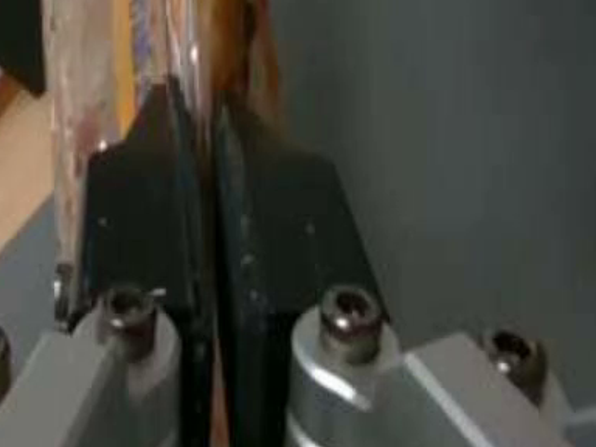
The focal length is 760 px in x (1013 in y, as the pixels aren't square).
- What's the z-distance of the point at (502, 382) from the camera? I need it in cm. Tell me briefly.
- 8.2 cm.
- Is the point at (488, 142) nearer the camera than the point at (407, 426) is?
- no
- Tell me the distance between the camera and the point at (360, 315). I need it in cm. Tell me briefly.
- About 9.6 cm.
